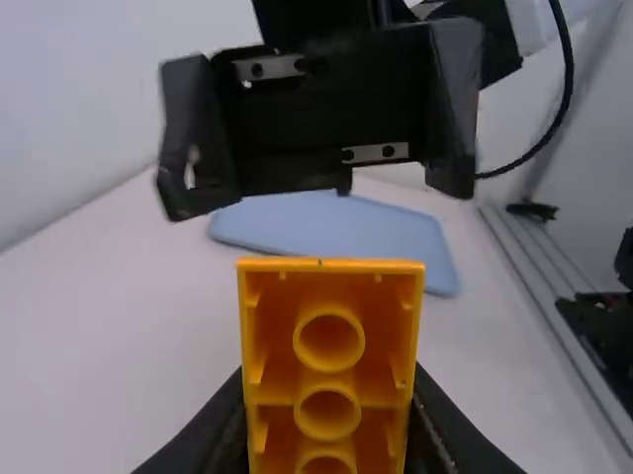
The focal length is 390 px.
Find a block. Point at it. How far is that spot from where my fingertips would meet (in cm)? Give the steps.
Where the fingertips would meet: pixel (326, 380), depth ≈ 9.5 cm
Block: pixel (331, 366), depth ≈ 7.3 cm
Ahead = object depth - fingertip depth = 7.3 - 9.5 = -2.2 cm
Right of the fingertips ≈ 0.1 cm
Down from the fingertips ≈ -1.0 cm
Total distance = √(ahead² + right² + down²) = √((-2.2)² + 0.1² + (-1.0)²) = 2.4 cm
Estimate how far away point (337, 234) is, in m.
0.64
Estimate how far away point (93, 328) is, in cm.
37.0
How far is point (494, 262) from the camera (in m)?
0.68
